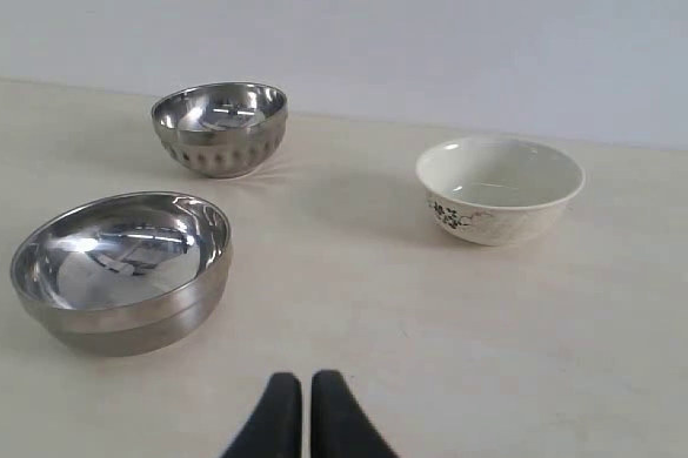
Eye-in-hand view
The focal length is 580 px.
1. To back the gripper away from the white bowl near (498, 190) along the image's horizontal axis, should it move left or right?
left
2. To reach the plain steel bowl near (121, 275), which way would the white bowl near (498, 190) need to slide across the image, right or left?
left
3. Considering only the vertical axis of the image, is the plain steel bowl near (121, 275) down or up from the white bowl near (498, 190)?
down
